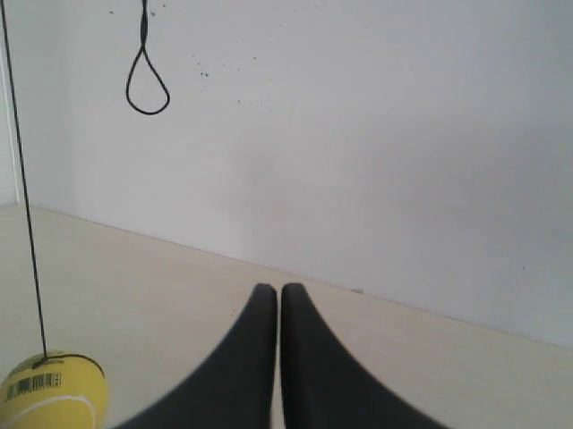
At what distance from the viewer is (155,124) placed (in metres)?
0.738

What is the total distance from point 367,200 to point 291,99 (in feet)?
0.577

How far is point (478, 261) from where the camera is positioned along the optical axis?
1.846ft

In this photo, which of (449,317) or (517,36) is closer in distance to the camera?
(517,36)

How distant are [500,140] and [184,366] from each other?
438 mm

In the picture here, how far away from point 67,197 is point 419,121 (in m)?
0.699

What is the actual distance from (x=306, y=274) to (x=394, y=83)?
12.29 inches

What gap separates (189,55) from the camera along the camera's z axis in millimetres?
672

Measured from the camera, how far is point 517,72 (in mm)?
489

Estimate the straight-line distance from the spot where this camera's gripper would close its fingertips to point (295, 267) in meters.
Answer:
0.577

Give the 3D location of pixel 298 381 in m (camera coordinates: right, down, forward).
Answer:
(0.002, 0.031, 0.073)

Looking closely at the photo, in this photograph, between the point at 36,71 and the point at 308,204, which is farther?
the point at 36,71

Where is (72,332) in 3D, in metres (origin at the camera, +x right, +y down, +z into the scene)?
(-0.257, 0.164, 0.537)

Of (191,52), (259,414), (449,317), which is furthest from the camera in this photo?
(191,52)

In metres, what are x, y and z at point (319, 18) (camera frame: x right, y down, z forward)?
(0.044, -0.229, 0.569)

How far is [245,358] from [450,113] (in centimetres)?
51.1

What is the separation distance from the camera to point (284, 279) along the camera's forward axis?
2.256ft

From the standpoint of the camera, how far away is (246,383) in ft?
0.231

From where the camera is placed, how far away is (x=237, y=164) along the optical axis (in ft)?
2.252

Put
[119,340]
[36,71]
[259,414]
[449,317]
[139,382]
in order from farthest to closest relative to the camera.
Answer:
[36,71] > [449,317] > [119,340] > [139,382] > [259,414]

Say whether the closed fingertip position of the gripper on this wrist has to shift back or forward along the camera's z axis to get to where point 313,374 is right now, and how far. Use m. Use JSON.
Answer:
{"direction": "back", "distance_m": 0.046}

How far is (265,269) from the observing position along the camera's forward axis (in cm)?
72.1

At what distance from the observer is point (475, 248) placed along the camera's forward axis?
0.559 metres

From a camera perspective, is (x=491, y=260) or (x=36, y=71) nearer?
(x=491, y=260)

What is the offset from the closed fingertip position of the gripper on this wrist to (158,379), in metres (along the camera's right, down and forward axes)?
(-0.131, 0.159, 0.344)

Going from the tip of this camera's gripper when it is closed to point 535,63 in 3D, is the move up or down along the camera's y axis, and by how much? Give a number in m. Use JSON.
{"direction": "up", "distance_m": 0.176}

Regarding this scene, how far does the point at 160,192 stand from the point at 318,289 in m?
0.326
